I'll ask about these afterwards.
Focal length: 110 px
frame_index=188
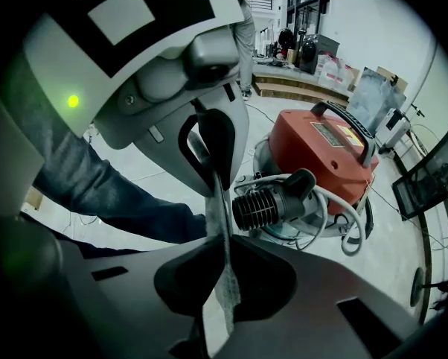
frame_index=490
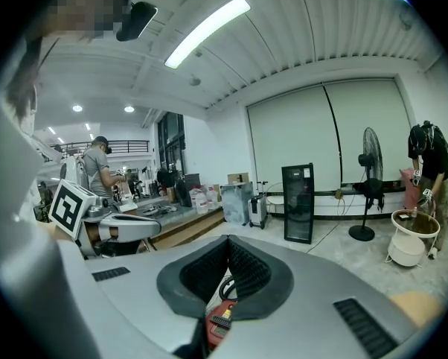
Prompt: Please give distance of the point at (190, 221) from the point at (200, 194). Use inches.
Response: 27.3 inches

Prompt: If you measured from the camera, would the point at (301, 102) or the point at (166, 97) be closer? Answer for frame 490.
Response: The point at (301, 102)

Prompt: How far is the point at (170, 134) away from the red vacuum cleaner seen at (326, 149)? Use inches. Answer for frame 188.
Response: 7.5 inches

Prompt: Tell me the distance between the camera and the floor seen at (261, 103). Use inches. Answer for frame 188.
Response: 43.4 inches

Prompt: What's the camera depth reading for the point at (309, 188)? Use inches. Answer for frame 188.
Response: 4.3 inches

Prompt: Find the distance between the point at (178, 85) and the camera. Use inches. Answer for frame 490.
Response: 73.1 inches

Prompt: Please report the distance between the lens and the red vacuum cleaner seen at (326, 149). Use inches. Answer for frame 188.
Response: 4.6 inches

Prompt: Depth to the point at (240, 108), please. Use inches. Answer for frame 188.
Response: 4.2 inches

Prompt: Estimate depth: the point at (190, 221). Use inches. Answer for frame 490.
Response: 84.9 inches

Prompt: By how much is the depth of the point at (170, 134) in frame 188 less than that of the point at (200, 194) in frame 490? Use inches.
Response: 100.0 inches

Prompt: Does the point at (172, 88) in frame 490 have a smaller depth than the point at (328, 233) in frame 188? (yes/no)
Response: No

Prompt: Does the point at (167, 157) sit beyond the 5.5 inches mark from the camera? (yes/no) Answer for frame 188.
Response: No

